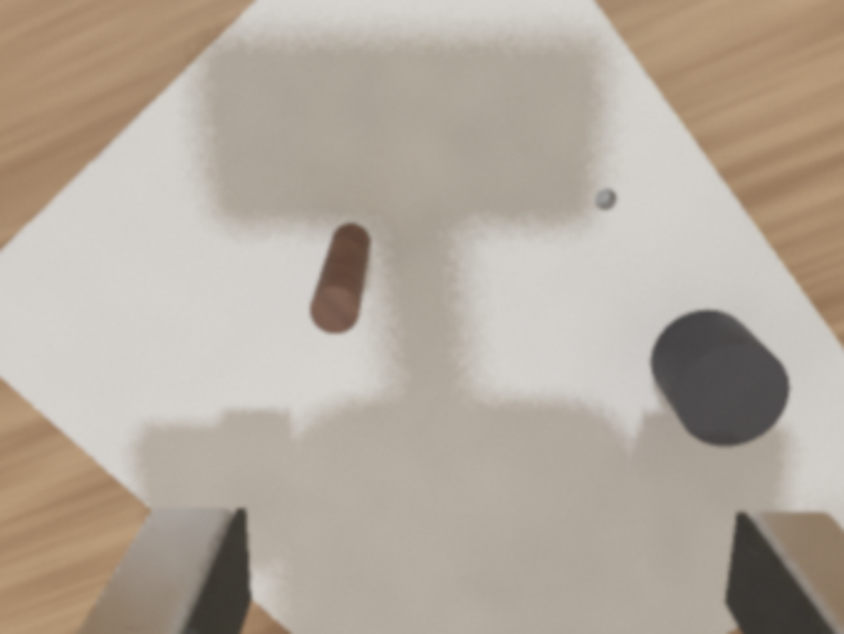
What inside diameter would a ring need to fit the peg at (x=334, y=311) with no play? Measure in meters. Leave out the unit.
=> 0.008
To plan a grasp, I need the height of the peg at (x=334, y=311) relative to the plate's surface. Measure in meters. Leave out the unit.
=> 0.041
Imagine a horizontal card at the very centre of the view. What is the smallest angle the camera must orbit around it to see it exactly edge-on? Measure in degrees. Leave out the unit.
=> 70
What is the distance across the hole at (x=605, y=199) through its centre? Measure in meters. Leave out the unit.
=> 0.004
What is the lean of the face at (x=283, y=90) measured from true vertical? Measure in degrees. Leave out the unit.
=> 90
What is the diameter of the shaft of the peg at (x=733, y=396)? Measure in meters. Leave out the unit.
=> 0.021
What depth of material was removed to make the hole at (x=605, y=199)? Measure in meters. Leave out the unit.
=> 0.006
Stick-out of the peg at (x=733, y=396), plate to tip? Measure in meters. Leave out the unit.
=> 0.019
